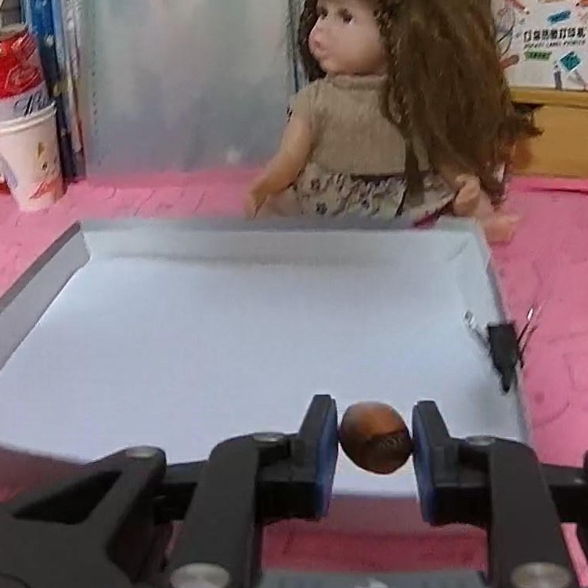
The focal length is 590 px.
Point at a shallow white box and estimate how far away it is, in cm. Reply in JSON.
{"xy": [177, 336], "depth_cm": 33.9}
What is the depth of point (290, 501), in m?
0.090
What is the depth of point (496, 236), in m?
0.428
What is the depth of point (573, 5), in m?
0.468
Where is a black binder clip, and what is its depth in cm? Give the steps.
Pixel: (503, 340)
Edges: (501, 323), (505, 393)
Size in pixels = sqrt((505 - 501)^2 + (393 - 323)^2) = 70 px
Physical size: about 3.6 cm
Distance from the camera = focal length * physical size / size in pixels = 590 * 3.6 / 70 = 30.3 cm
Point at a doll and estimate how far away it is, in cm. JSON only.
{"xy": [403, 124], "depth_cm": 43.1}
